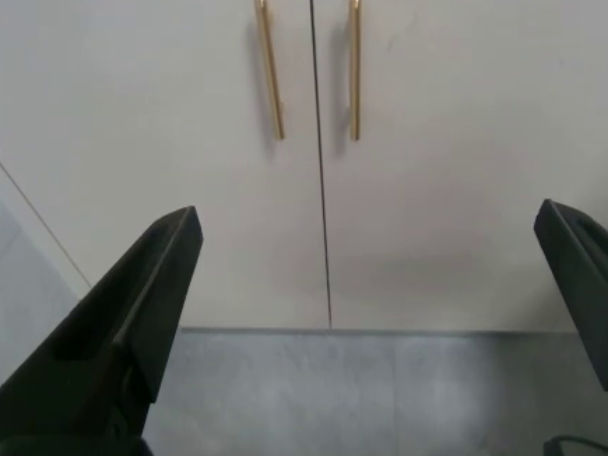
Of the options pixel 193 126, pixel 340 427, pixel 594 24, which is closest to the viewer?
pixel 594 24

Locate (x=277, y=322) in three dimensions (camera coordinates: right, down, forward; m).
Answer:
(-0.050, 0.181, 0.865)

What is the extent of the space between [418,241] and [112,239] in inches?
17.98

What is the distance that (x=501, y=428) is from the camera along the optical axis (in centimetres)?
84.3

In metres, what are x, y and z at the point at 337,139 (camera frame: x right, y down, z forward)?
(0.040, -0.104, 0.529)

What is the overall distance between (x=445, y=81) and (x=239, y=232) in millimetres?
354

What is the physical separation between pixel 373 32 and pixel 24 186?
48.8 cm

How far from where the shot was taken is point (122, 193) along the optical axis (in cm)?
61.5

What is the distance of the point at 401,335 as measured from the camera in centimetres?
99.2

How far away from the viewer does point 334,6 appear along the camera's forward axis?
41.2cm

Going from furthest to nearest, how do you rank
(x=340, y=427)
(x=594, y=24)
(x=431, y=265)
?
1. (x=340, y=427)
2. (x=431, y=265)
3. (x=594, y=24)

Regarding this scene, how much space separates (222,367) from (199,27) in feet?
2.417

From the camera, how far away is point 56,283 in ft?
2.516

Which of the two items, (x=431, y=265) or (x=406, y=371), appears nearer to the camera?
(x=431, y=265)

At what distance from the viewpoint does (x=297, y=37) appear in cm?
43.7

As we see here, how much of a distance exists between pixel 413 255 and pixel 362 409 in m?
0.388

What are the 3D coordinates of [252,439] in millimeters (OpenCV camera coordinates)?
(-101, 415, 875)

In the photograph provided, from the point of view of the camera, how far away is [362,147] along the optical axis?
21.09 inches

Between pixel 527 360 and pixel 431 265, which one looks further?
pixel 527 360

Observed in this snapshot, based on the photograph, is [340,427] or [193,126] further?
[340,427]

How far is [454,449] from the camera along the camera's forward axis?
0.828 meters

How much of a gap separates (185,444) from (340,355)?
0.355 meters

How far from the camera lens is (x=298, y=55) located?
1.482ft
